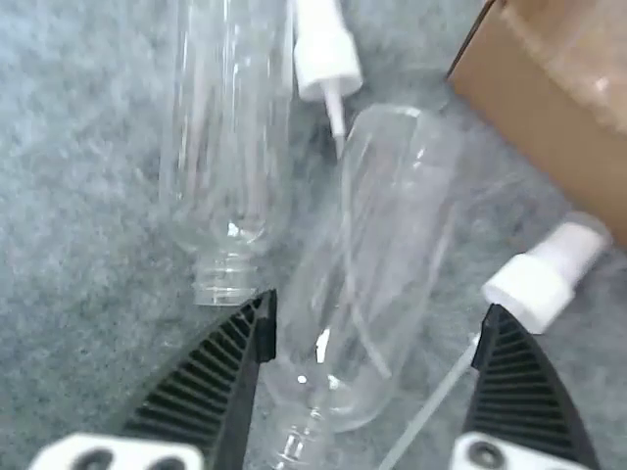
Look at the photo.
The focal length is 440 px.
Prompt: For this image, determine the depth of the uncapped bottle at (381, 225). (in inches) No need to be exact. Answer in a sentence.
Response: The depth of the uncapped bottle at (381, 225) is 7 inches.

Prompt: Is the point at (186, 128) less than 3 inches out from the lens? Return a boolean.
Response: false

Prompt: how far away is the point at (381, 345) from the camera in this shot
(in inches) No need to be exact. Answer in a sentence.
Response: The point at (381, 345) appears at a camera distance of 7 inches.

